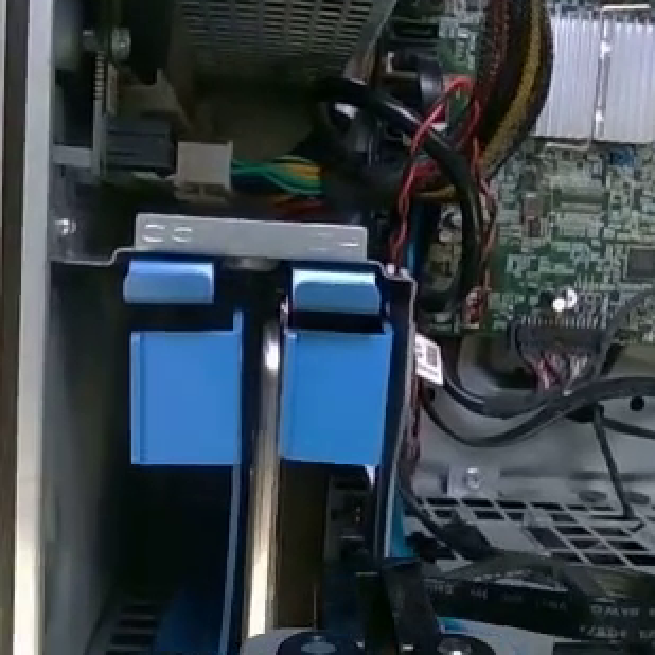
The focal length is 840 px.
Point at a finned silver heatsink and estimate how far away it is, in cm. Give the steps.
Position in the image: (609, 75)
Opposite edges: (596, 140), (607, 12)
Apparent size = √((607 - 596)² + (140 - 12)²) = 128 px
Real size ≈ 4.4 cm
Distance from the camera = focal length × real size / apparent size = 840 × 4.4 / 128 = 28.9 cm
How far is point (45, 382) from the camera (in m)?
0.147
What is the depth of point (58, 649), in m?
0.172
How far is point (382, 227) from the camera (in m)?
0.249
